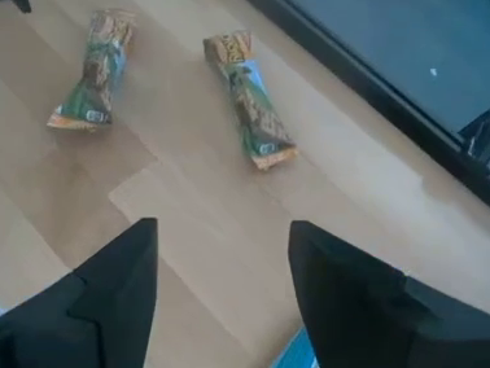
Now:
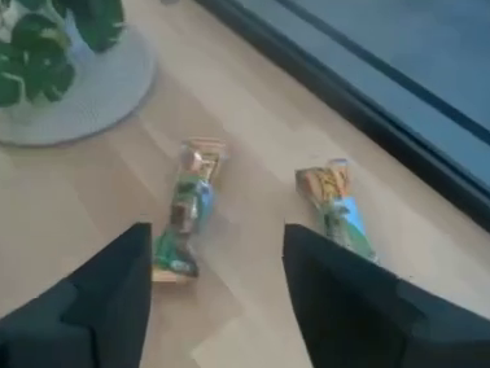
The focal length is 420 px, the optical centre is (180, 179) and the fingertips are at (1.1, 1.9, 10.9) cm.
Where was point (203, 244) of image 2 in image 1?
[115, 99]
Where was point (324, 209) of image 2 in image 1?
[229, 70]
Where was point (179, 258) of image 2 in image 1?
[93, 108]
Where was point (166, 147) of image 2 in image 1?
[75, 14]
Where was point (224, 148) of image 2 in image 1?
[134, 17]
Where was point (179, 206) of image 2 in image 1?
[92, 63]
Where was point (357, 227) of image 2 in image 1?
[258, 86]
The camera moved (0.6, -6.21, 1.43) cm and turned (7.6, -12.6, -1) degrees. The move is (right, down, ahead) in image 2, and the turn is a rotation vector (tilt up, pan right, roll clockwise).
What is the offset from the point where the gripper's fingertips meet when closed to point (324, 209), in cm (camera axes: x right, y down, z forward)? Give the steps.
In image 1: (229, 70)
Lens distortion: small
Without the rotation = (229, 70) rotated by (-7.6, 12.6, 1) degrees = (326, 126)
Parallax in y = 126 - 209 = -83 px
Pixels from centre = 126 - 179 = -53 px
Depth = (focal length * move down - pixels from centre * move ahead) / parallax = (420 * (-6.21) - (-53) * 1.43) / (-83) = (-2608.2 - (-75.79)) / (-83) = -2532.41 / (-83) = 30.5 cm
Right of the camera = (x - centre x) * depth / focal length = (324 - 180) * 30.5 / 420 = 10.5 cm
Down from the camera = (y - centre y) * depth / focal length = (209 - 179) * 30.5 / 420 = 2.2 cm
From the fingertips = (right, down, depth) - fingertips = (10.5, 2.2, 30.5) - (1.1, 1.9, 10.9) = (9.4, 0.3, 19.6) cm
Would the fingertips close on that exact spot? no
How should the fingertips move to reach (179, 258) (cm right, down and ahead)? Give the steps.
In image 1: (93, 108)
Lens distortion: small
Without the rotation = (93, 108) rotated by (-7.6, 12.6, 1) degrees = (188, 165)
Parallax in y = 165 - 258 = -93 px
Pixels from centre = 165 - 179 = -14 px
Depth = (focal length * move down - pixels from centre * move ahead) / parallax = (420 * (-6.21) - (-14) * 1.43) / (-93) = (-2608.2 - (-20.02)) / (-93) = -2588.18 / (-93) = 27.8 cm
Right of the camera = (x - centre x) * depth / focal length = (179 - 180) * 27.8 / 420 = -0.1 cm
Down from the camera = (y - centre y) * depth / focal length = (258 - 179) * 27.8 / 420 = 5.2 cm
From the fingertips = (right, down, depth) - fingertips = (-0.1, 5.2, 27.8) - (1.1, 1.9, 10.9) = (-1.2, 3.3, 16.9) cm
Would the fingertips close on that exact spot? no
